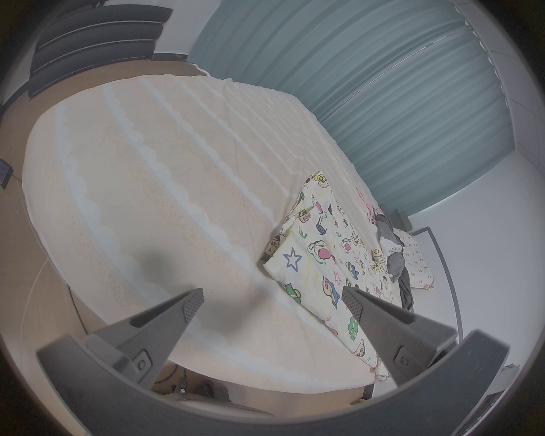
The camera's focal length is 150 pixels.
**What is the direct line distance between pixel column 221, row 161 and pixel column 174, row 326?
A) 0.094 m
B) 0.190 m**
B

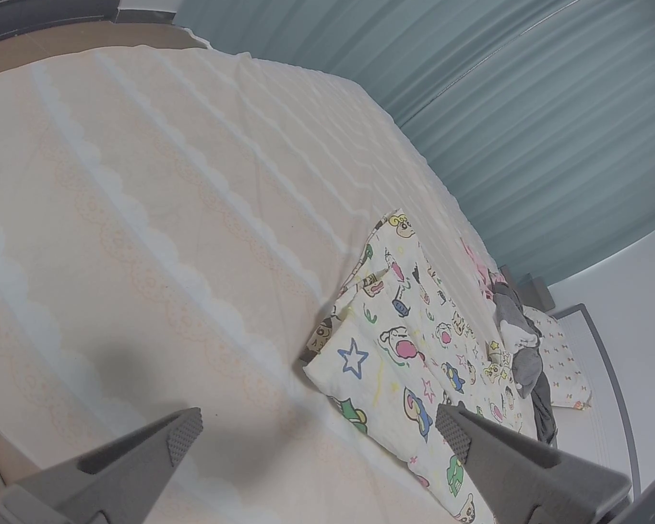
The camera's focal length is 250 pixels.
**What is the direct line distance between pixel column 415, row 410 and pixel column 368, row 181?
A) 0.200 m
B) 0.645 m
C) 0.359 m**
C

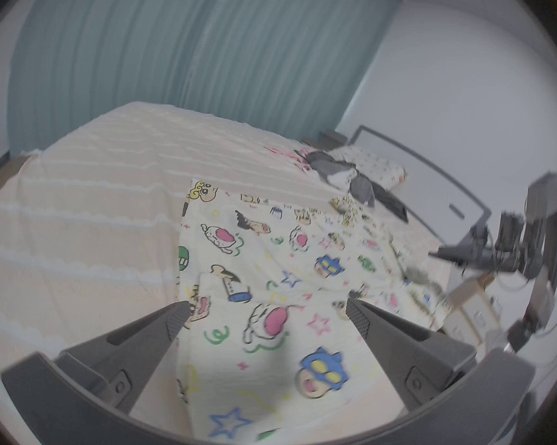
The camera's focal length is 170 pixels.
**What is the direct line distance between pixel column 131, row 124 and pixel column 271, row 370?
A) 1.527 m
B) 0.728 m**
B

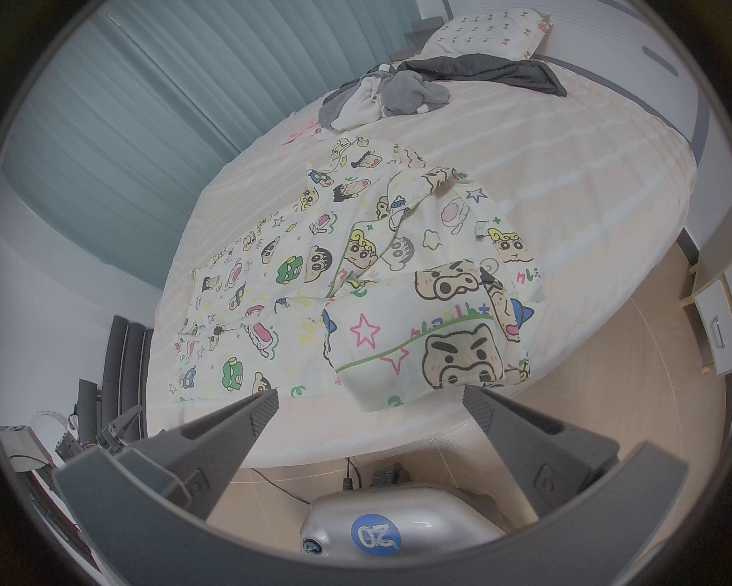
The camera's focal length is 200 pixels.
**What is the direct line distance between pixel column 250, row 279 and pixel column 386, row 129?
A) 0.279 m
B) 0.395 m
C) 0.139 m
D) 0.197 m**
B

